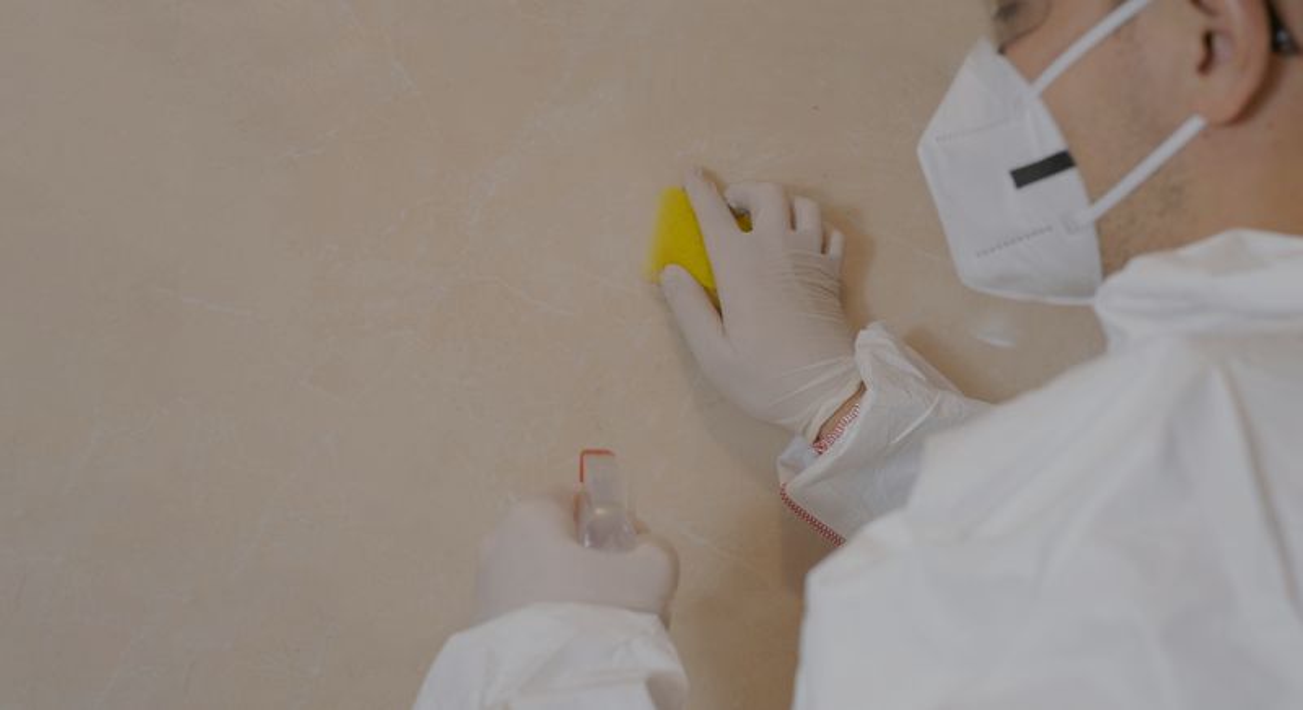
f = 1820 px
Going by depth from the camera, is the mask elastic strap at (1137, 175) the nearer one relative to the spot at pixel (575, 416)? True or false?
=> true
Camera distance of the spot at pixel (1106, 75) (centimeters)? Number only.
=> 92.7
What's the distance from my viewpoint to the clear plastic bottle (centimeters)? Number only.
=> 101.5
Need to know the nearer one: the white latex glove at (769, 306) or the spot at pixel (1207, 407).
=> spot at pixel (1207, 407)
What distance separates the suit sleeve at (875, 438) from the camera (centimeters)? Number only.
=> 107.9
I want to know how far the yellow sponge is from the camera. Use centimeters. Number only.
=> 112.2
